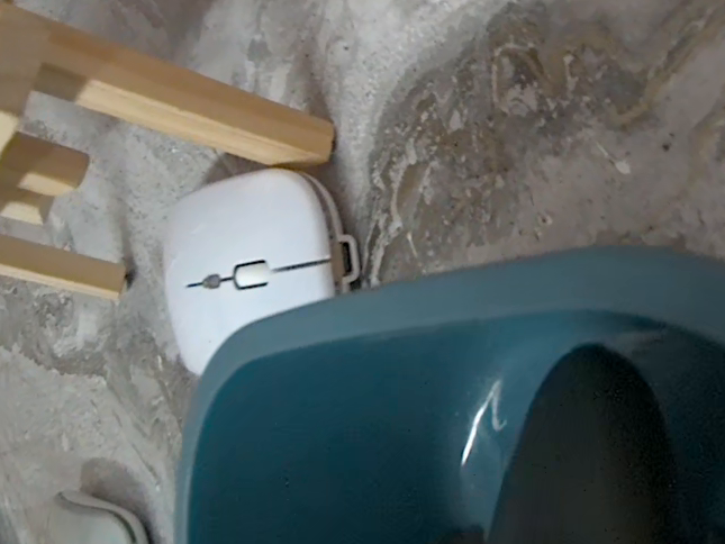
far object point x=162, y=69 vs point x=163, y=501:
point x=163, y=501
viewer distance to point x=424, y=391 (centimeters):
17.3
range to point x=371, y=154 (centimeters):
22.4
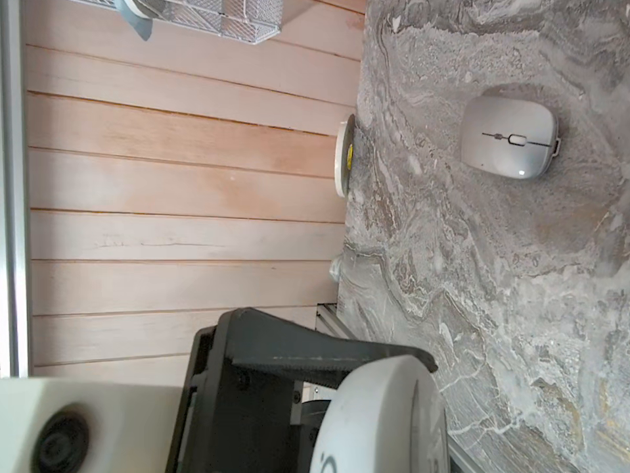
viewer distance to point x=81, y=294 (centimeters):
69.0
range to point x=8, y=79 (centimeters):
59.8
